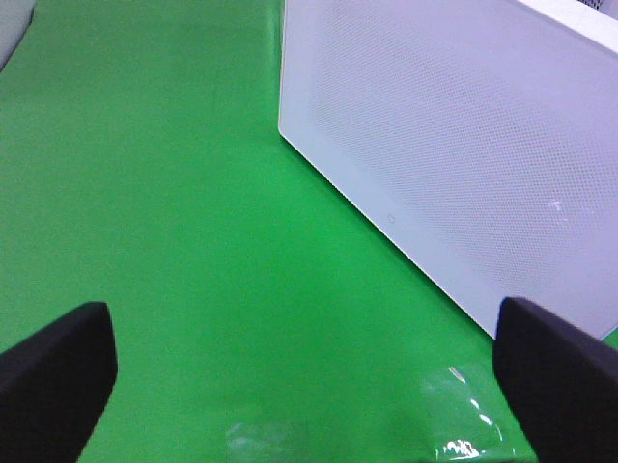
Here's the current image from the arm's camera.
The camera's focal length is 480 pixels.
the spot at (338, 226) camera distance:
0.48 m
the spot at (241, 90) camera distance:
0.62 m
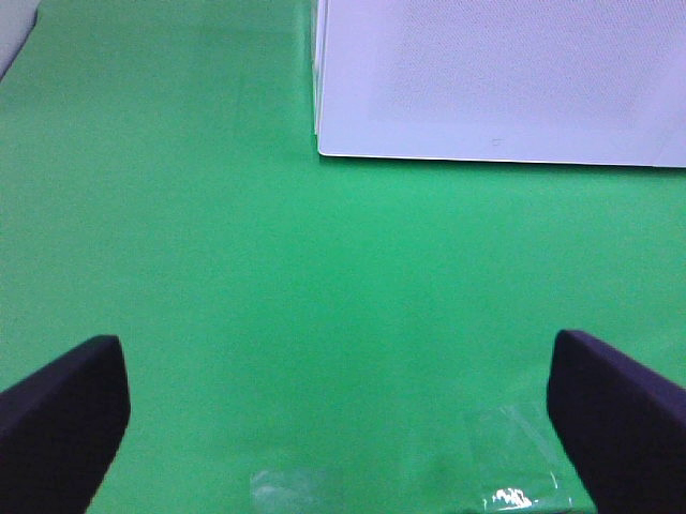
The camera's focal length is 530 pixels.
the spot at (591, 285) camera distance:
0.47 m
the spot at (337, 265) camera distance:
0.47 m
